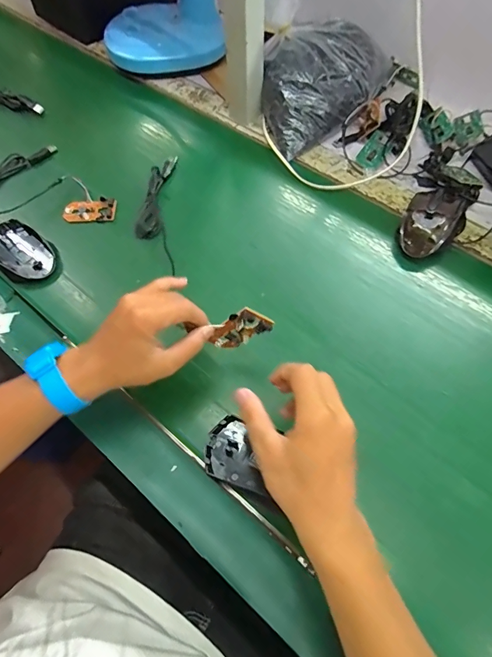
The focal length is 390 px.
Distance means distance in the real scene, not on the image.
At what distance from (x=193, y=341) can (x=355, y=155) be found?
410 mm

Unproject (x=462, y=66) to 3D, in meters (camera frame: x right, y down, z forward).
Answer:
(0.371, -0.448, 0.675)

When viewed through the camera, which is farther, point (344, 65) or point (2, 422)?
point (344, 65)

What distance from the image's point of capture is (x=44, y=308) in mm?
482

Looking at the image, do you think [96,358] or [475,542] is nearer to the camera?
[96,358]

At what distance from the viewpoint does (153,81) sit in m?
0.682

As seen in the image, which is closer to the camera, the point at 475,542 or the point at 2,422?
the point at 2,422

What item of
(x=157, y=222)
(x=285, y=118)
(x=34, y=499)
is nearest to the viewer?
(x=157, y=222)

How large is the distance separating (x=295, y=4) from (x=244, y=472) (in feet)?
2.166

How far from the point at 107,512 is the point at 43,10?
101.4 centimetres

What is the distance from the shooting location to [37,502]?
2.963ft

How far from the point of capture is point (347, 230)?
0.511 meters

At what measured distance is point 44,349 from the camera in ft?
1.111

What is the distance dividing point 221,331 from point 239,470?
0.438 ft

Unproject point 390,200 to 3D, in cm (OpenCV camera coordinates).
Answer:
(19.9, -17.6, 54.2)

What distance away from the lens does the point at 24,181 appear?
0.590 metres

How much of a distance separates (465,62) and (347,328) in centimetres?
55.9

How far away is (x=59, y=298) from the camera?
0.480 m

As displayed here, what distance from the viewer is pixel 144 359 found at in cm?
33.5

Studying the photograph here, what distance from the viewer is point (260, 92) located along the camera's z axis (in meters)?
0.586

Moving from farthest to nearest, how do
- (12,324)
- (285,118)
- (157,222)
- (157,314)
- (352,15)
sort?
(352,15) > (285,118) > (157,222) > (12,324) > (157,314)

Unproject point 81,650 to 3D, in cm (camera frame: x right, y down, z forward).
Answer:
(-14.4, 28.1, 34.3)

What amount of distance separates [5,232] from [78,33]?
26.35 inches
